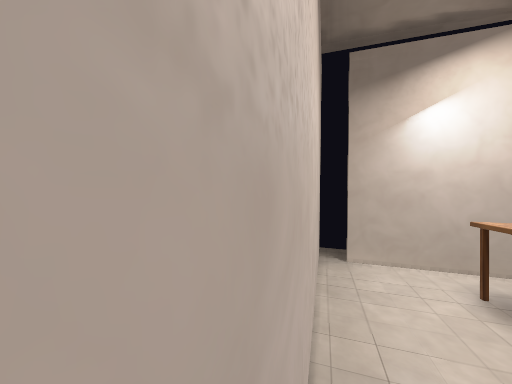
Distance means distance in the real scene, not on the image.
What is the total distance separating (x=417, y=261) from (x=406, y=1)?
343.1 centimetres

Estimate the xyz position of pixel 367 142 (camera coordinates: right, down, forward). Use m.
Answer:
(1.684, -0.748, 3.199)

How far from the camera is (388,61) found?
3132mm

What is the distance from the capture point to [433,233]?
2.928 meters

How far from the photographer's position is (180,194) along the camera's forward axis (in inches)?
4.31

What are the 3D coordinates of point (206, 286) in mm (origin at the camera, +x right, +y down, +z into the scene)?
(-32, 60, 135)

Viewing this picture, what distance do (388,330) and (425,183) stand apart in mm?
2257

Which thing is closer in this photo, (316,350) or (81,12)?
(81,12)

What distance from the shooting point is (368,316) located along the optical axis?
178.7cm

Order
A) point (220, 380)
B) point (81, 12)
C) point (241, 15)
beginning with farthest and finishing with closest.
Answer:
point (241, 15)
point (220, 380)
point (81, 12)

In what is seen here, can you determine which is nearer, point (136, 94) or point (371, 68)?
point (136, 94)

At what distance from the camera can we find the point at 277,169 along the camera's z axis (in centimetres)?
33.5

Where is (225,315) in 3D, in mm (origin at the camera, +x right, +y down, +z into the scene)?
(-23, 95, 162)

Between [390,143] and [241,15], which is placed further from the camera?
[390,143]

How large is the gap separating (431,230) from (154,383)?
12.454 feet

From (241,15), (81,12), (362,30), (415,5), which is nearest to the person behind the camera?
(81,12)

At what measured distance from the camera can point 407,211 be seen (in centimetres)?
302.6

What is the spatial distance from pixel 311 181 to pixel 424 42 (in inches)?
134.18

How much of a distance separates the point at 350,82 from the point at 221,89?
12.576ft

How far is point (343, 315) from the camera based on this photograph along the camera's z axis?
1.795m

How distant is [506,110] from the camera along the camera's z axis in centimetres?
271.4

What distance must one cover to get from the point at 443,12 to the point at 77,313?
4.509m

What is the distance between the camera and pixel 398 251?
305.1 centimetres
